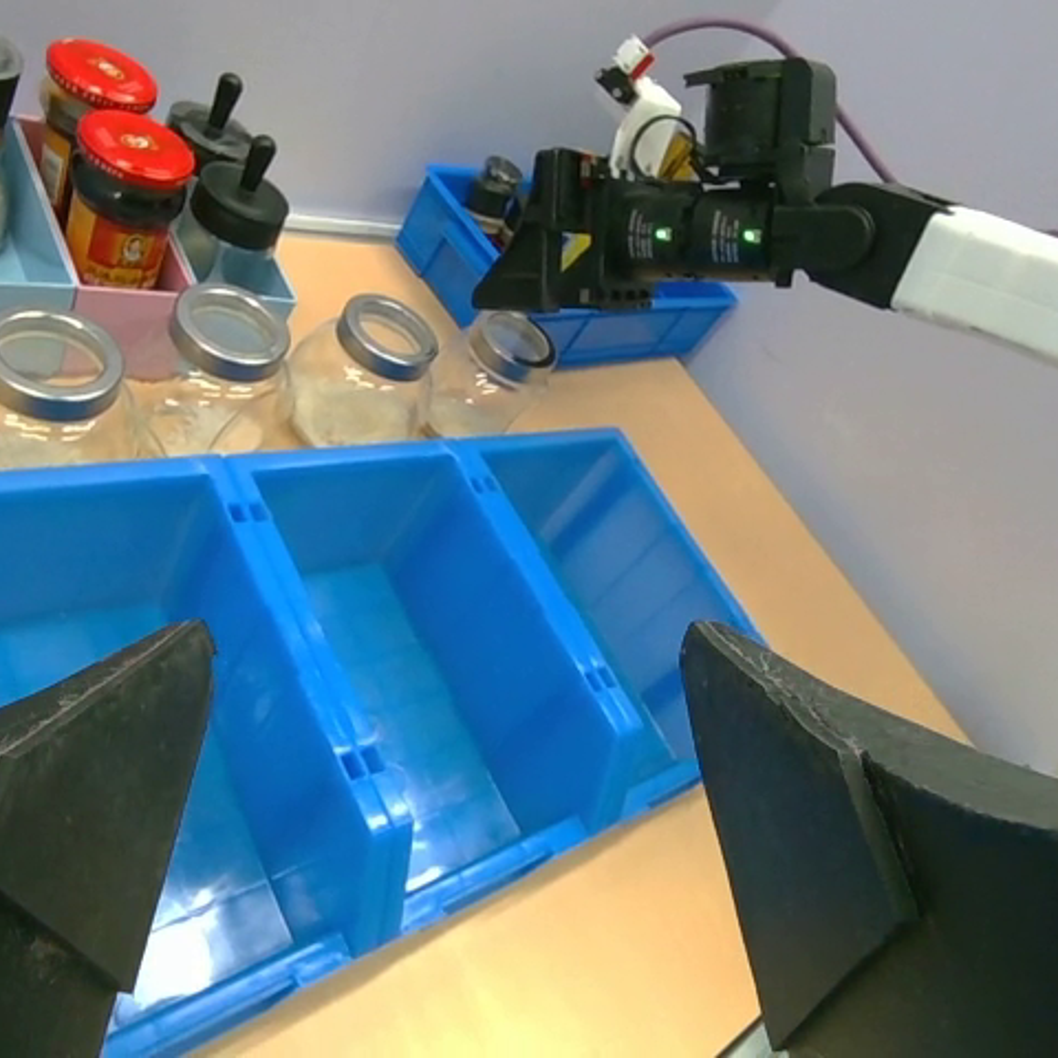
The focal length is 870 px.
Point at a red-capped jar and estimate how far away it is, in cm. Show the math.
Position in the image: (133, 166)
Edges: (120, 285), (140, 115)
Size in pixels = √((140 - 120)² + (285 - 115)²) = 171 px
True size ≈ 10.1 cm
Depth = focal length × true size / size in pixels = 870 × 10.1 / 171 = 51.4 cm
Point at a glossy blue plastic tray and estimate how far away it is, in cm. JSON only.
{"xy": [446, 622], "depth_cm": 53.6}
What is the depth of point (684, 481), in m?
0.835
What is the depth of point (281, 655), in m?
0.383
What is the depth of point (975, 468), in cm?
79.9
